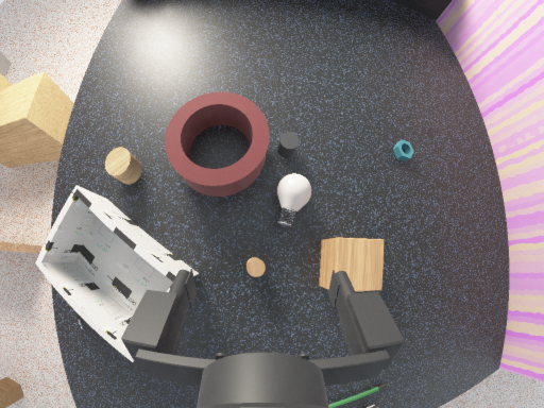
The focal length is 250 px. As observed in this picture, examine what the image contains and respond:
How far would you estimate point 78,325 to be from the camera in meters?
0.23

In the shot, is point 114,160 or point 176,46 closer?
point 114,160

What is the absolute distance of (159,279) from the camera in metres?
0.25

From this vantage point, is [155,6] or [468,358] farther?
[155,6]

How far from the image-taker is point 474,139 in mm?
353

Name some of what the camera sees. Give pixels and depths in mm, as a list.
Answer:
- cube [354, 261]: 228 mm
- cylinder [255, 267]: 231 mm
- pencil [358, 395]: 243 mm
- bulb [292, 197]: 253 mm
- cap [287, 145]: 271 mm
- bin [104, 264]: 244 mm

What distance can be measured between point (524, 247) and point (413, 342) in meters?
0.31

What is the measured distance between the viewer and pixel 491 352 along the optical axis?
277mm

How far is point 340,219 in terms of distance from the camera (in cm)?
29.0

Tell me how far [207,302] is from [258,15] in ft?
1.49

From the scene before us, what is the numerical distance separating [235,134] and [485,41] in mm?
594

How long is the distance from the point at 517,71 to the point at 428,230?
1.317ft

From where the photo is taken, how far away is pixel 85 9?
1.23 metres

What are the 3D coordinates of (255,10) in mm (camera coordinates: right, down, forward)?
(-30, -350, 348)

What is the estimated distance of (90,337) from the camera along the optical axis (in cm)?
22.4

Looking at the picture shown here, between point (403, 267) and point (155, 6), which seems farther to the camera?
point (155, 6)

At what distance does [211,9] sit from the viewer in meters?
0.34

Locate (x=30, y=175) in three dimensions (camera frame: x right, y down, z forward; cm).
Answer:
(-143.2, -16.7, 95.0)
